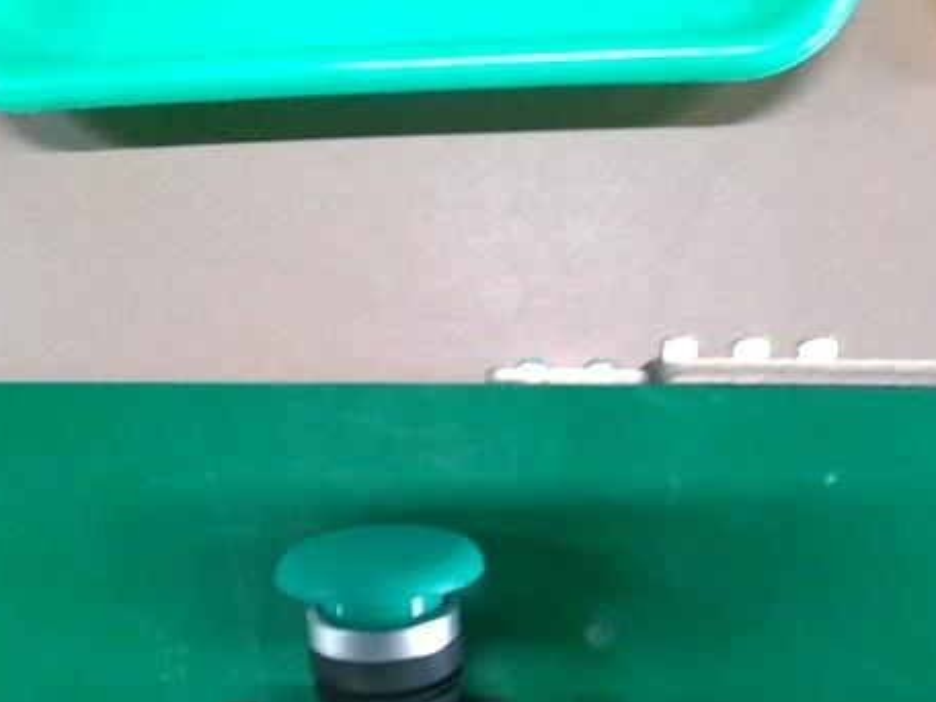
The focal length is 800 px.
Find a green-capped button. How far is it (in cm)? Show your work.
Pixel: (374, 577)
Opposite edges: (276, 576), (479, 576)
Size in pixels = 479 - 276 = 203 px
Actual size: about 3.7 cm
Distance from the camera = focal length * actual size / size in pixels = 800 * 3.7 / 203 = 14.6 cm
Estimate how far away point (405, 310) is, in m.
0.235
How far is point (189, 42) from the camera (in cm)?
23.4
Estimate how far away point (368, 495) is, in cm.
16.7
